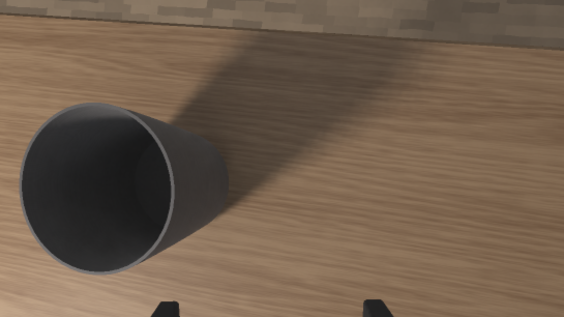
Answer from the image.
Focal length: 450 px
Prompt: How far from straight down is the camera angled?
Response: Approximately 10°

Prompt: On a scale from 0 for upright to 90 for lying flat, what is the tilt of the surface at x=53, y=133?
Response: Approximately 2°

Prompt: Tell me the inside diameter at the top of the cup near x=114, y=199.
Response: Approximately 0.066 m

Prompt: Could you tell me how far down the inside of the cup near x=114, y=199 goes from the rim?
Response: Approximately 0.086 m

